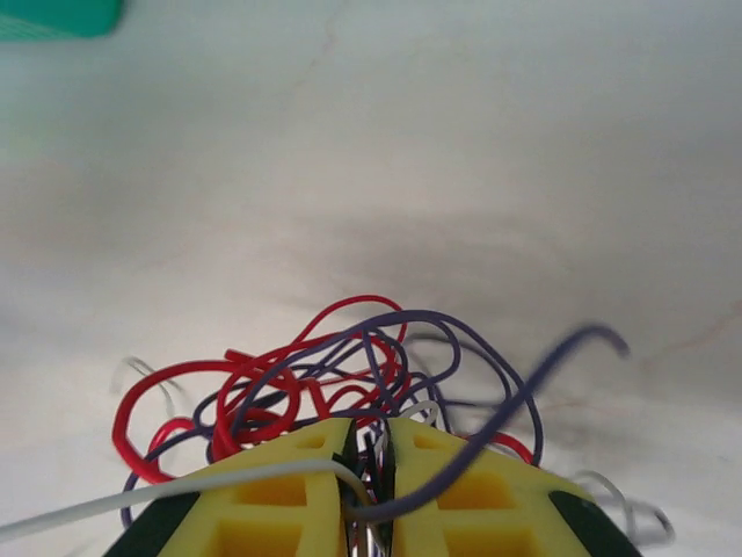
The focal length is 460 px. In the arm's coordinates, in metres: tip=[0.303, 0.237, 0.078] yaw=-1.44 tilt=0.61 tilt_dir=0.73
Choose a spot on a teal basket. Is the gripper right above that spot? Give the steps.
Teal basket: pixel (27, 20)
Where the gripper would land: (445, 383)
Offset right in the picture: about -0.174 m
Offset up in the picture: about 0.147 m
Picture right, in the arm's axes = (cos(yaw), sin(yaw)) = (cos(-1.44), sin(-1.44)) = (0.130, -0.991)
Picture up, in the arm's axes = (-sin(yaw), cos(yaw)) = (0.991, 0.130)
Move = offset right * picture right + offset up * picture up = -0.174 * (0.130, -0.991) + 0.147 * (0.991, 0.130) = (0.123, 0.192) m
Goal = tip + move = (0.303, 0.237) + (0.123, 0.192) = (0.426, 0.429) m
Length of the move = sqrt(0.123^2 + 0.192^2) = 0.228 m
Lined up (within 0.02 m)? 0.228 >= 0.02, so no
